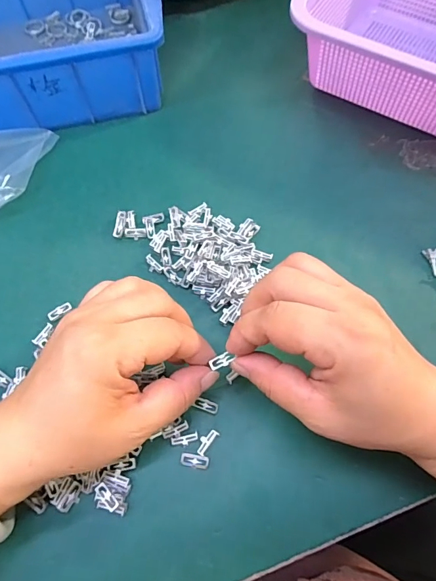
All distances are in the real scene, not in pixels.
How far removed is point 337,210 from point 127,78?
0.667ft

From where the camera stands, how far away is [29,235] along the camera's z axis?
31.0 cm

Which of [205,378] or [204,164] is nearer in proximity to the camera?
[205,378]

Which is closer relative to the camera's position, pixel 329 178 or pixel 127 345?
pixel 127 345

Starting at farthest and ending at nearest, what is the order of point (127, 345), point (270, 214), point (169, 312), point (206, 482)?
point (270, 214) > point (206, 482) > point (169, 312) > point (127, 345)

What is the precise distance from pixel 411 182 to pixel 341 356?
0.221m

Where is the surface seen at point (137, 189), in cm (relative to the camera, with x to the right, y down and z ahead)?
(-6.6, -8.3, 32.6)

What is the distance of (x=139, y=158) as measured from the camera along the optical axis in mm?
340

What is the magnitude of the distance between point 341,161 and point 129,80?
190 millimetres

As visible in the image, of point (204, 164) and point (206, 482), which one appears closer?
point (206, 482)

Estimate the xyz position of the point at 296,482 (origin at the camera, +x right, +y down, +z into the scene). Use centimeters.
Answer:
(4.6, 11.4, 23.4)

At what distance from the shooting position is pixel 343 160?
335 millimetres

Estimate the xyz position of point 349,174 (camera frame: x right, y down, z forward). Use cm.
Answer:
(11.0, -9.7, 32.9)

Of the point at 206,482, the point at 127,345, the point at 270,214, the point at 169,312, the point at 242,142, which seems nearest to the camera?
the point at 127,345

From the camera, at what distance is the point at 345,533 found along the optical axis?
22.2 centimetres

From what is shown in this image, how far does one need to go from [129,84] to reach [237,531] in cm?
33.8

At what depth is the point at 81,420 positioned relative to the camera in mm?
176

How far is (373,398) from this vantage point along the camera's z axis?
17.5cm

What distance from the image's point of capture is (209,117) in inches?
14.17

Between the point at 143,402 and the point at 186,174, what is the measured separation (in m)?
0.204

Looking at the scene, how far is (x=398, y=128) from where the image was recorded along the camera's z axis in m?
0.352

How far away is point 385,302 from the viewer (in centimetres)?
28.2

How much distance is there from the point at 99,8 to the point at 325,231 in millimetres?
343
